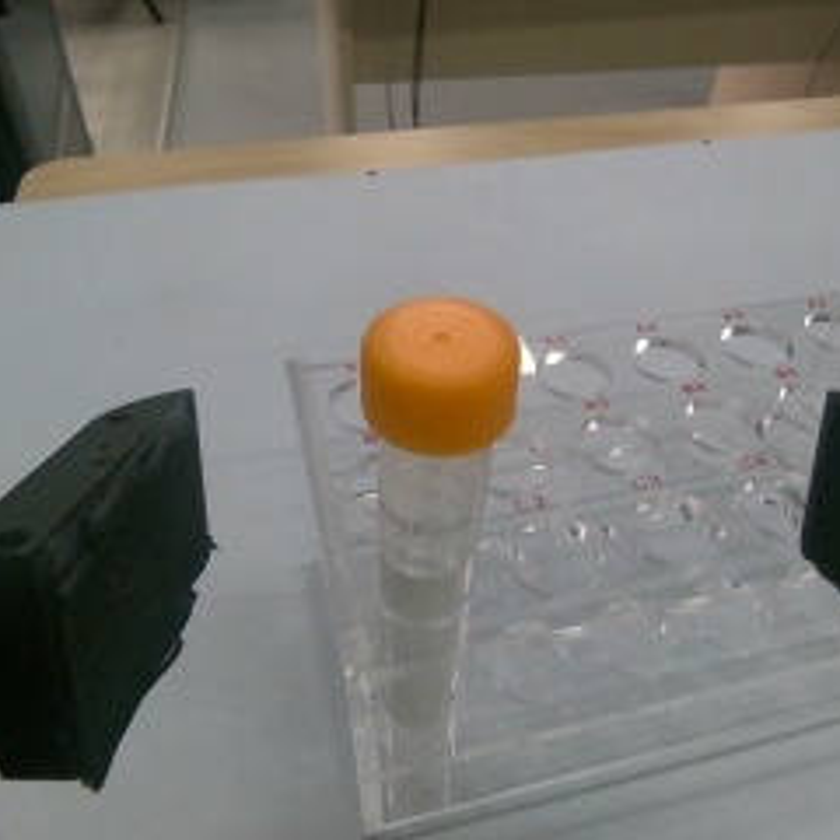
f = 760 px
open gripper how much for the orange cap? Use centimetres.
1.9
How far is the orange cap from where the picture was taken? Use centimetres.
9.7
